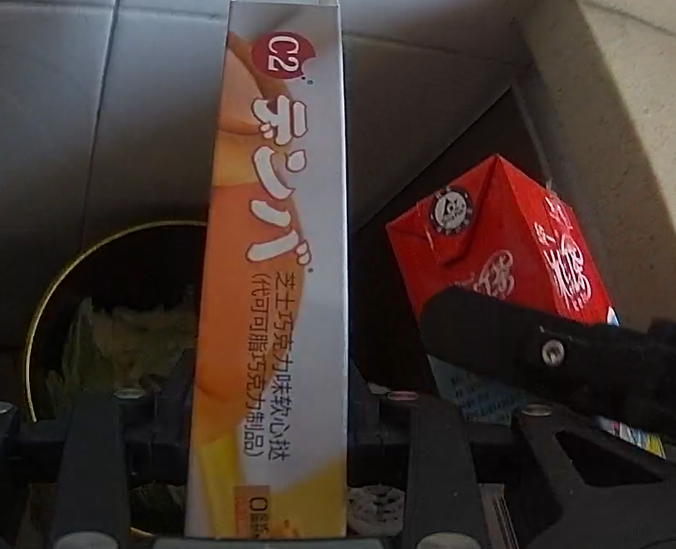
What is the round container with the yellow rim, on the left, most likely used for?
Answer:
Holding rubbish
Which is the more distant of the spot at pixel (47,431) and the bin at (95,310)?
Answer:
The bin at (95,310)
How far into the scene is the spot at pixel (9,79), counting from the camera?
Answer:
25.9 cm
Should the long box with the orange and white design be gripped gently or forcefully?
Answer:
Gently
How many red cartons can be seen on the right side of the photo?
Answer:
There is one red carton.
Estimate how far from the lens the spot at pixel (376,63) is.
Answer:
31.1 cm
